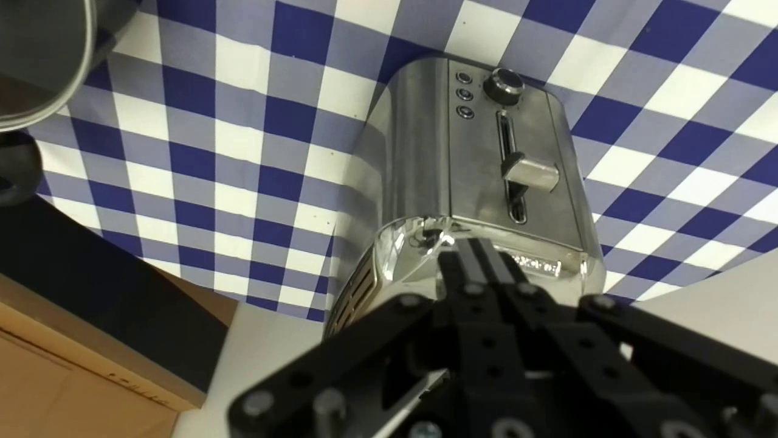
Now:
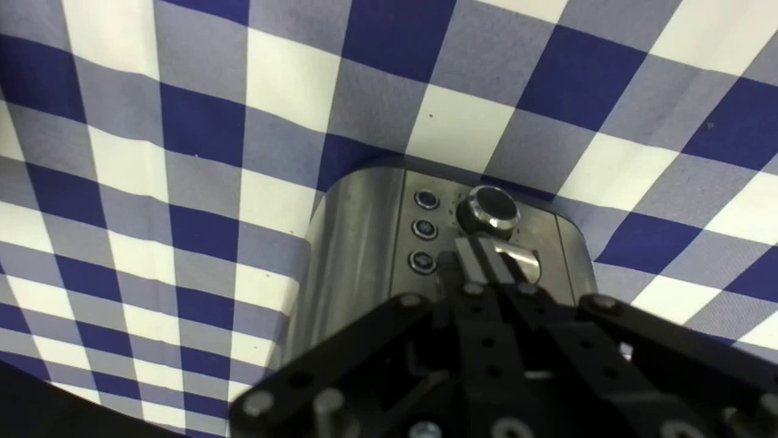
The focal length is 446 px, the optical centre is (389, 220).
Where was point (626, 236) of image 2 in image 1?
[593, 113]
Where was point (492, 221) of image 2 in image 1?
[507, 89]
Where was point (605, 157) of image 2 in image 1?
[580, 53]
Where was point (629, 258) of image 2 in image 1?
[594, 130]
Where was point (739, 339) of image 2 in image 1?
[668, 196]
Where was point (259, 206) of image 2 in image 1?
[333, 96]
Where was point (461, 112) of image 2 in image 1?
[484, 21]
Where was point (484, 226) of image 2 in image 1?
[501, 92]
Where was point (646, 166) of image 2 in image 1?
[606, 60]
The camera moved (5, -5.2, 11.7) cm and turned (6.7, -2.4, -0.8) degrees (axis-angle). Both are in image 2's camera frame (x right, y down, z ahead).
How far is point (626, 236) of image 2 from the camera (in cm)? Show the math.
Match in image 1: (593, 113)
Lens distortion: small
Corrected for the turn = (593, 113) rotated by (-6.7, 2.4, 0.8) degrees = (613, 168)
Parallax in y = 168 − 236 = -68 px
Pixels from centre = 168 − 220 = -52 px
Depth = (focal length × move down − pixels from centre × move ahead) ÷ parallax = (446 × (-5.2) − (-52) × 11.7) ÷ (-68) = (-2319.2 − (-608.4)) ÷ (-68) = -1710.8 ÷ (-68) = 25.2 cm
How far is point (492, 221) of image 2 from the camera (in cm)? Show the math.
Match in image 1: (507, 89)
Lens distortion: small
Corrected for the turn = (507, 89) rotated by (-6.7, 2.4, 0.8) degrees = (525, 145)
Parallax in y = 145 − 221 = -76 px
Pixels from centre = 145 − 220 = -75 px
Depth = (focal length × move down − pixels from centre × move ahead) ÷ parallax = (446 × (-5.2) − (-75) × 11.7) ÷ (-76) = (-2319.2 − (-877.5)) ÷ (-76) = -1441.7 ÷ (-76) = 19.0 cm
